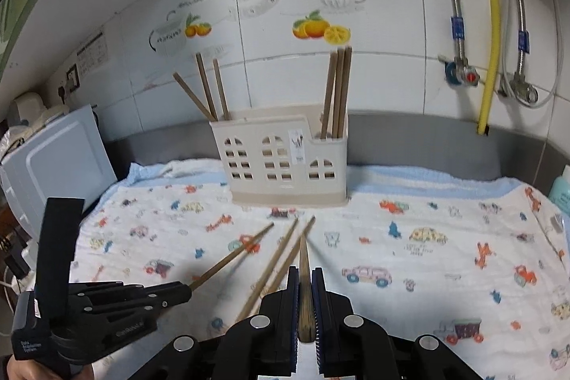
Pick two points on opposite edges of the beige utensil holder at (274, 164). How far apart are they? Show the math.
Physical size ≈ 15.4 cm
Edge pixels: (277, 107), (282, 205)
Apparent size = sqrt((282 - 277)^2 + (205 - 107)^2) = 98 px
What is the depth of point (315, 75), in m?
0.39
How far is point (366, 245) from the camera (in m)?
0.30
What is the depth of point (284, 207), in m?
0.38
